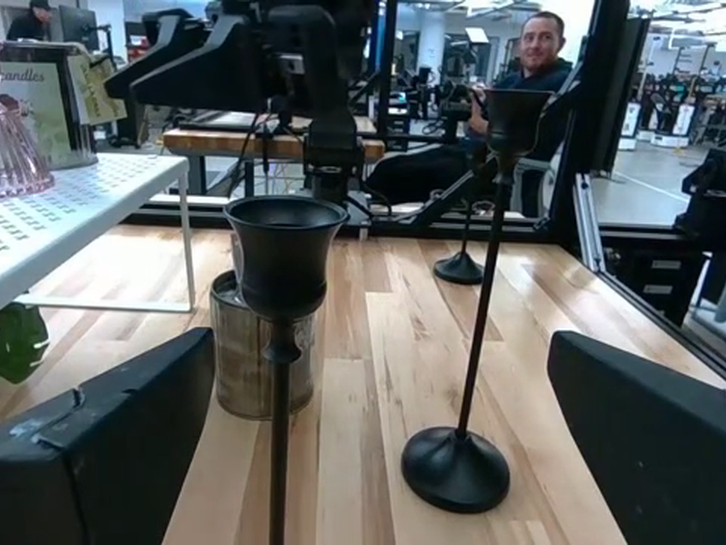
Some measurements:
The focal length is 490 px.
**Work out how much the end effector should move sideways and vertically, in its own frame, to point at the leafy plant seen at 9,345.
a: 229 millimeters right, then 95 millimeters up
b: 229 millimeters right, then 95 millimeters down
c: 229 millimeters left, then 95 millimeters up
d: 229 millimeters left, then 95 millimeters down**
d

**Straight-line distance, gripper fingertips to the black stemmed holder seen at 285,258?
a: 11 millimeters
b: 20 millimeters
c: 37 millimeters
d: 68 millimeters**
c

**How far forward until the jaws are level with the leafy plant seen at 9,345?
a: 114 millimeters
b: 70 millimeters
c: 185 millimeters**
c

